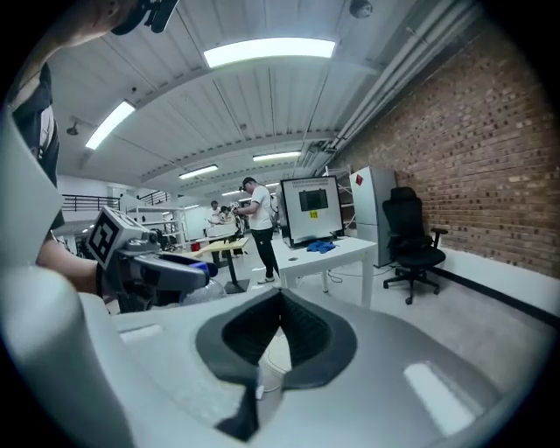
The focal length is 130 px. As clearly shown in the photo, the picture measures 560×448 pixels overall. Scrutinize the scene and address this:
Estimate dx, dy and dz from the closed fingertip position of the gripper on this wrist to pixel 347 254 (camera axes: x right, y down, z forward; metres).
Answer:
(0.372, 0.112, 0.560)

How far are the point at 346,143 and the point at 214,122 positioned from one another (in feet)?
9.57

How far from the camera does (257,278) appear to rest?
7.080 ft

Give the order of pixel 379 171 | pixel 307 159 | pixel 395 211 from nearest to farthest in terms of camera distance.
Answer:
pixel 395 211 → pixel 379 171 → pixel 307 159

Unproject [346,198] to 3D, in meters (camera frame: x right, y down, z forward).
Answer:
(1.725, -0.676, 3.212)

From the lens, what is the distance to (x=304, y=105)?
186.6cm

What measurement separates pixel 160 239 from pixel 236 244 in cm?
279.2

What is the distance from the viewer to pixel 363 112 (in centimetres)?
159.3

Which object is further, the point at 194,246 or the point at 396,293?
the point at 194,246

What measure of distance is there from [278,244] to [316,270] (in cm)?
54.4

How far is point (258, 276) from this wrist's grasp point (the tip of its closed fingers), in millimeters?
2313

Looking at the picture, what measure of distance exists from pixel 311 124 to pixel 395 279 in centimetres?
318.2

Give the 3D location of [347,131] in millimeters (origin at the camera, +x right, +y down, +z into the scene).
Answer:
(1377, -1905, 2224)

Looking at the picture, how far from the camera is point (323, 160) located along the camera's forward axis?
3.88 metres

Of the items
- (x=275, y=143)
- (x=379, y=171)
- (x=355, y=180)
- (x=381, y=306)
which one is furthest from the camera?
(x=275, y=143)

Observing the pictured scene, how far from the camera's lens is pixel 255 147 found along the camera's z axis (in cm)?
279.1

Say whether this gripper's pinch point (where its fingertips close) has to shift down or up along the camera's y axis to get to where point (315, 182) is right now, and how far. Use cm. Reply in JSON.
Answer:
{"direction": "up", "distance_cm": 34.4}

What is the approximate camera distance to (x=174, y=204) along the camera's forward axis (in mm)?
4189

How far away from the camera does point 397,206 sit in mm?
1259

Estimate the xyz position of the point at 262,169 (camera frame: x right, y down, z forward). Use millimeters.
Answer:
(-630, -1908, 4382)

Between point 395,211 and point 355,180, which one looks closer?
point 395,211

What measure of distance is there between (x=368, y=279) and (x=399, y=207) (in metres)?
1.14

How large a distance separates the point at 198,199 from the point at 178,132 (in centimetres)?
323.5

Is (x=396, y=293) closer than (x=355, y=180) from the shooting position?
Yes

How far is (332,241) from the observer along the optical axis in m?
0.93

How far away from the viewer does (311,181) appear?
34.68 inches

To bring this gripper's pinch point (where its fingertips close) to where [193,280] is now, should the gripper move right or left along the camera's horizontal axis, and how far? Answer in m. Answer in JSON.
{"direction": "left", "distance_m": 0.093}
